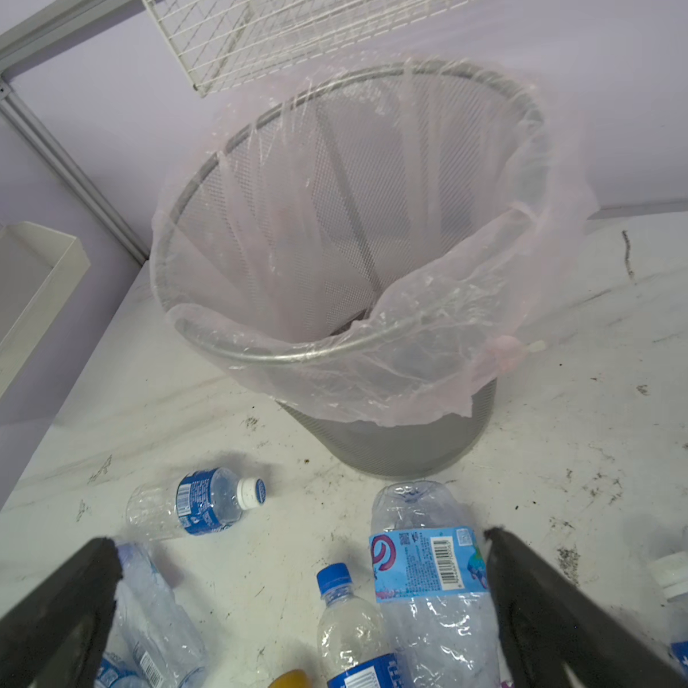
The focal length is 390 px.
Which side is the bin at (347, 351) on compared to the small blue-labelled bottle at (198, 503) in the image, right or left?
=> Right
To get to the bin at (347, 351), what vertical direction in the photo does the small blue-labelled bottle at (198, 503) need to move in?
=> Up
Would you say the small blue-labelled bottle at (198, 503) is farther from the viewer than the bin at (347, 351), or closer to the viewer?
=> Farther
